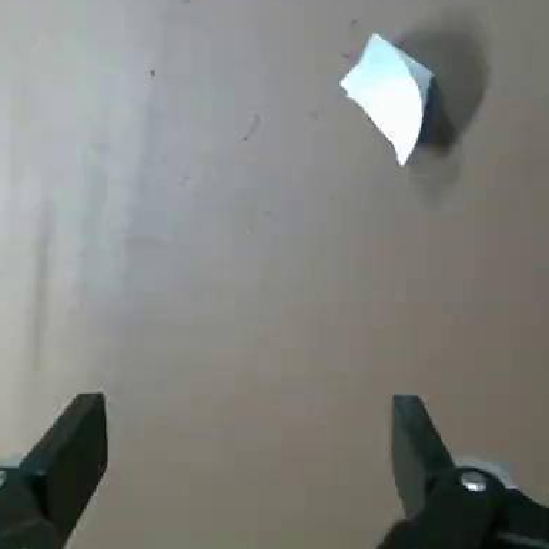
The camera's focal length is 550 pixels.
In the gripper's camera frame: up or down to point at the paper @ [387, 81]? -> Up
Estimate the distance from the camera to the paper @ [387, 81]. -> 32.2 centimeters
does the tool need to go right to center on the paper @ [387, 81]
Write 1 for yes and 0 for no. -> 1
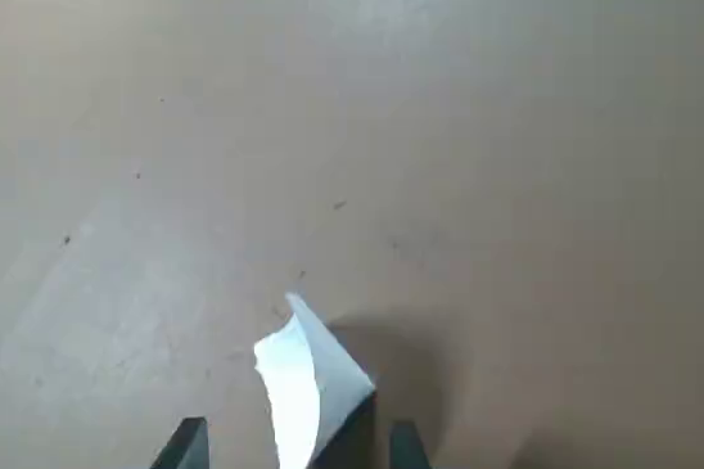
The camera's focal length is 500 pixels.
In the gripper's camera frame: up or down to point at the paper @ [316, 383]? -> Up
Estimate the distance from the camera to the paper @ [316, 383]. -> 16.3 centimeters
